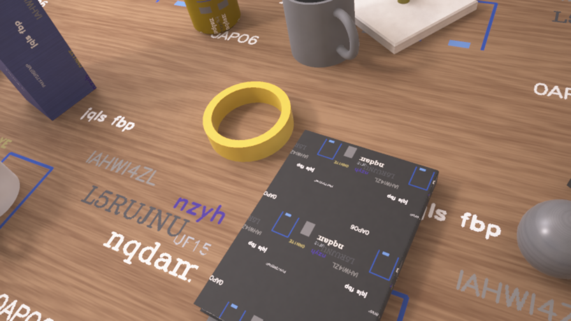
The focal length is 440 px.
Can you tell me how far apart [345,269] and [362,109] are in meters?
0.191

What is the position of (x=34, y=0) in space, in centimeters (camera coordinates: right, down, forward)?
(-26.5, -16.8, 46.6)

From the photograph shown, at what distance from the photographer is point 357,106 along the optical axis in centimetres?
47.9

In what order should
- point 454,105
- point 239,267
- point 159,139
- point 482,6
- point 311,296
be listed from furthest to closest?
point 482,6 > point 159,139 > point 454,105 > point 239,267 > point 311,296

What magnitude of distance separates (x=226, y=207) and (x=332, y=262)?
123 millimetres

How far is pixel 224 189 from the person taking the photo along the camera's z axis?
0.439 m

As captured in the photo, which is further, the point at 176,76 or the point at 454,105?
the point at 176,76

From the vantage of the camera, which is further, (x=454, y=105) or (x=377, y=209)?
(x=454, y=105)

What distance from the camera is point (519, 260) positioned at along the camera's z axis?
351mm

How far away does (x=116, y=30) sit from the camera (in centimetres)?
64.4

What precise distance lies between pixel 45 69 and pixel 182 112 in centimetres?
16.3

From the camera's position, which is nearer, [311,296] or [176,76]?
[311,296]

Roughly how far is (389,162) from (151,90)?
0.312 m

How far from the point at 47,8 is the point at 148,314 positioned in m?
0.575

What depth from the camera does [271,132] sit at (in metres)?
0.443

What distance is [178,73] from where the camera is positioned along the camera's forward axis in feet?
1.841

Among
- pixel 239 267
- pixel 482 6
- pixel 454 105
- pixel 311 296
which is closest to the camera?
pixel 311 296

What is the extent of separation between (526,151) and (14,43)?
0.529m

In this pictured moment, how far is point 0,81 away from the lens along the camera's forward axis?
0.611 meters

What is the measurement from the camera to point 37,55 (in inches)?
19.42

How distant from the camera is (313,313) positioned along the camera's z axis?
1.096 feet

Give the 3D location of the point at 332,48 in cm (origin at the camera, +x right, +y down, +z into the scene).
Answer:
(5.4, -12.8, 50.6)

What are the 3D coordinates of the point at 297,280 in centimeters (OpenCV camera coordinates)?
(0.9, 9.6, 35.2)
